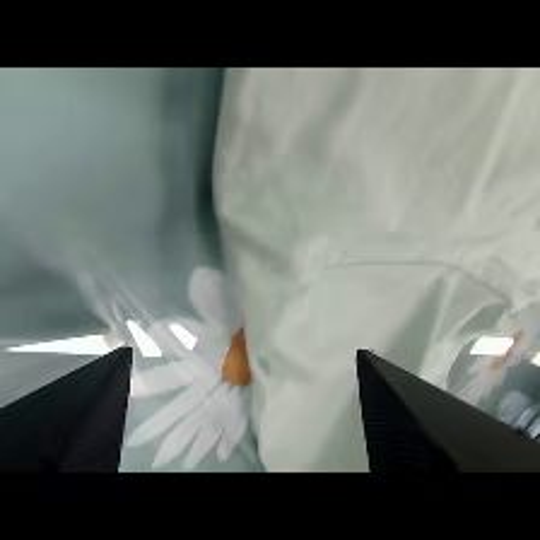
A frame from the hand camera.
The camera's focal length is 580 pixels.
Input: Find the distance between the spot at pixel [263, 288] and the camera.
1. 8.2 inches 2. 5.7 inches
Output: 1. 8.2 inches
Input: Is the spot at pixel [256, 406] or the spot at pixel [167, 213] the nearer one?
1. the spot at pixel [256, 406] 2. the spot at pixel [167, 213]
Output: 2. the spot at pixel [167, 213]
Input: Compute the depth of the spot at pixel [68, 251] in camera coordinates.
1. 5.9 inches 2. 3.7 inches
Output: 1. 5.9 inches
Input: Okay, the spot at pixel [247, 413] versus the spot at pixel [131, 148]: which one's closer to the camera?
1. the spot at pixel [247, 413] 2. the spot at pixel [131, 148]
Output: 2. the spot at pixel [131, 148]
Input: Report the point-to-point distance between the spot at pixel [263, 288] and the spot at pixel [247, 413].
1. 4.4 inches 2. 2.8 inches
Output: 2. 2.8 inches
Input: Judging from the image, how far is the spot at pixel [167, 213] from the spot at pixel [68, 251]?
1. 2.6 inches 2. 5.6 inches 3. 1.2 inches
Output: 3. 1.2 inches
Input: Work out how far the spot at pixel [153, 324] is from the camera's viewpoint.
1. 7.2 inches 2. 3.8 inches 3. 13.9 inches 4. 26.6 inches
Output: 1. 7.2 inches
